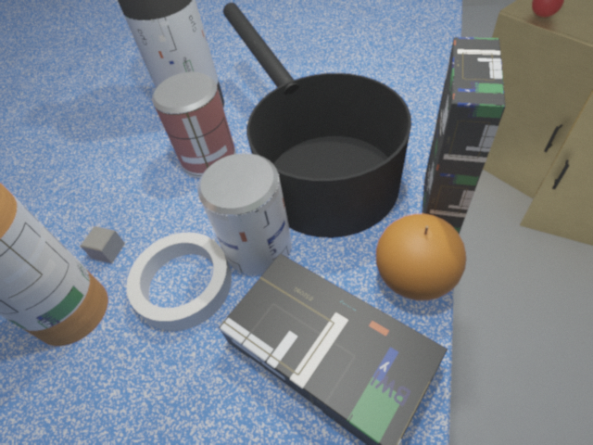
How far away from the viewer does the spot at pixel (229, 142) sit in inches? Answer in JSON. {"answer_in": 20.1}
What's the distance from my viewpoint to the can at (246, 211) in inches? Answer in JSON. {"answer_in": 13.7}
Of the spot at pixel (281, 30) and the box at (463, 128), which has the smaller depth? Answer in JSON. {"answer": "box at (463, 128)"}
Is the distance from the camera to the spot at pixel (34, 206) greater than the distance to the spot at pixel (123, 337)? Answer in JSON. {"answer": true}
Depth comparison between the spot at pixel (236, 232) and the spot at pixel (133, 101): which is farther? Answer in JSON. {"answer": "spot at pixel (133, 101)"}
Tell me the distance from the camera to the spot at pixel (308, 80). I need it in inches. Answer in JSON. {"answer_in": 18.8}
